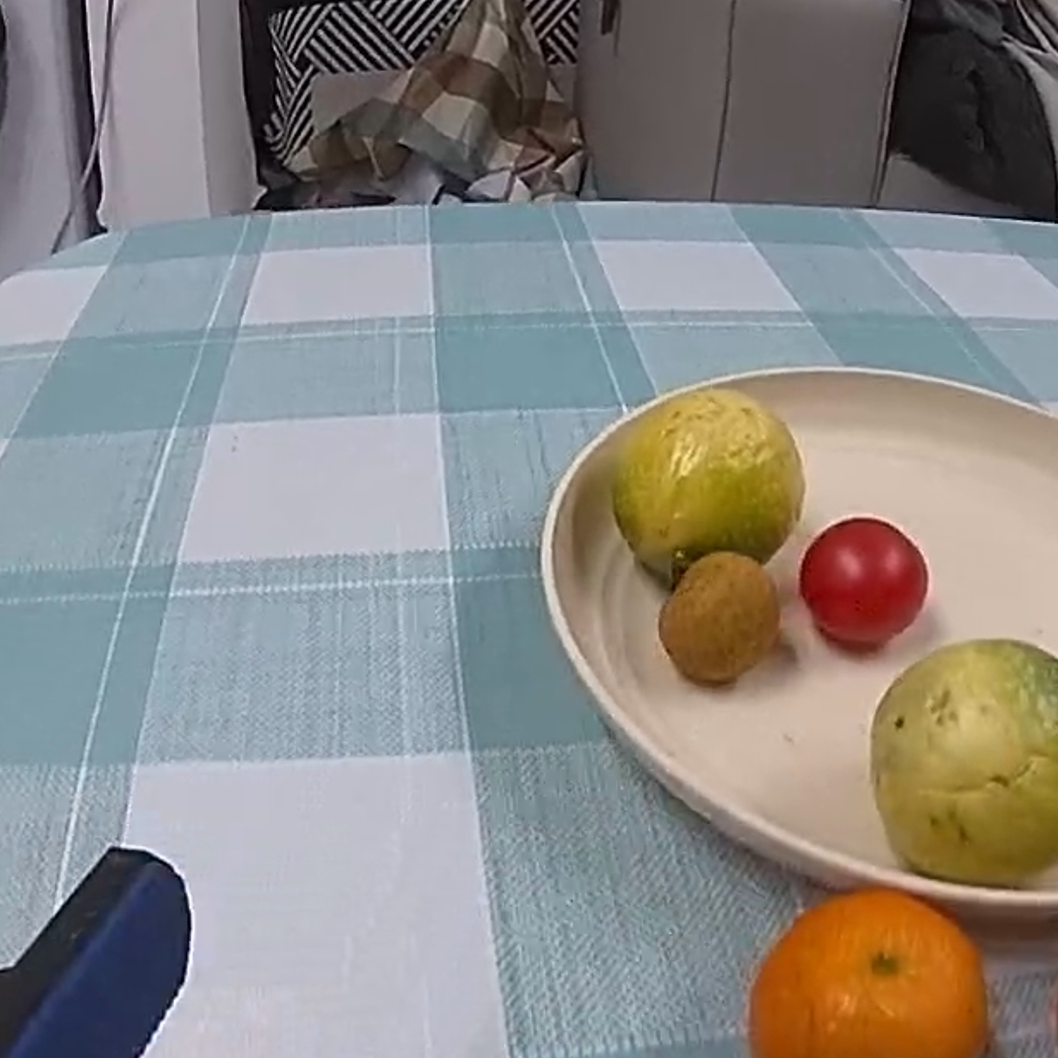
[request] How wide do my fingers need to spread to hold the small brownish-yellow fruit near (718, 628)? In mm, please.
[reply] Roughly 29 mm.
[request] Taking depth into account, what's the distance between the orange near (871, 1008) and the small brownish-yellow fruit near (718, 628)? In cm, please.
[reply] Around 9.9 cm, point to point.
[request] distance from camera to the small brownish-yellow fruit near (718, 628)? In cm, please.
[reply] Approximately 23.2 cm.
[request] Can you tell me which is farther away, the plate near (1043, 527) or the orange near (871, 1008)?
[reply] The plate, I'd say.
